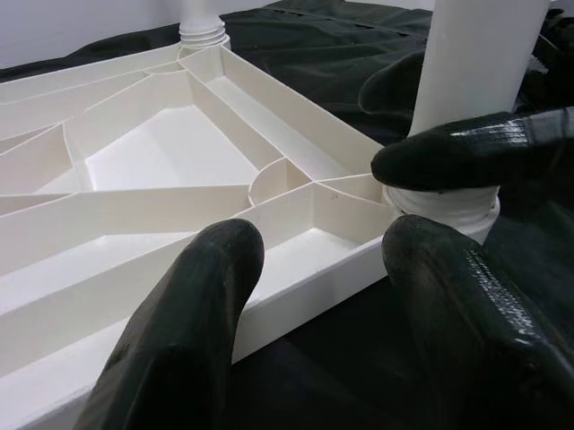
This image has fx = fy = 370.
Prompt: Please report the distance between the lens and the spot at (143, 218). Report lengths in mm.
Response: Maybe 203 millimeters.

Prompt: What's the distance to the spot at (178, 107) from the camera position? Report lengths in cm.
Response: It's about 32.9 centimeters away.

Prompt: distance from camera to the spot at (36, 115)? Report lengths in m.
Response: Estimated at 0.291 meters.

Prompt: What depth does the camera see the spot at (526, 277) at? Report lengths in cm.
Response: The depth is 17.2 centimeters.

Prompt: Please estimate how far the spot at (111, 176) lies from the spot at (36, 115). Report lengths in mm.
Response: approx 99 millimeters

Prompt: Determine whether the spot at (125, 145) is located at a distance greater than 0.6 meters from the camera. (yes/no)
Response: No.

